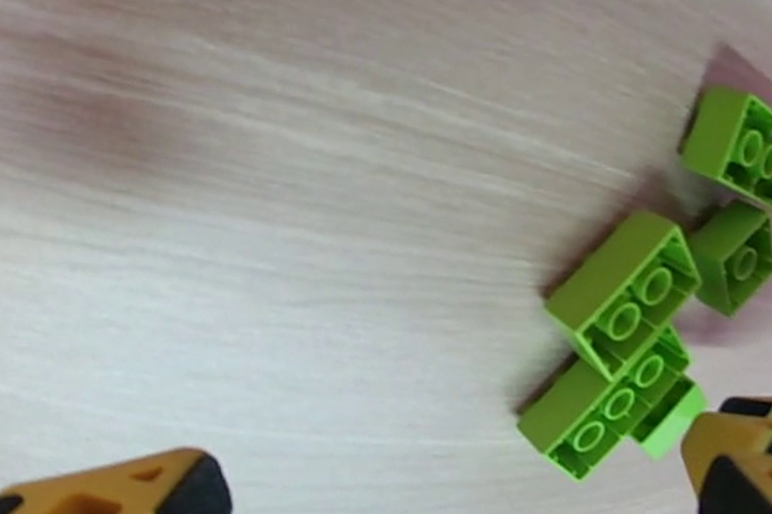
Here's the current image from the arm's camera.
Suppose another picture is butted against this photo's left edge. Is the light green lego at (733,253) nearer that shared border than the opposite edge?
no
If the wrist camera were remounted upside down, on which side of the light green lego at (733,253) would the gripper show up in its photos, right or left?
right
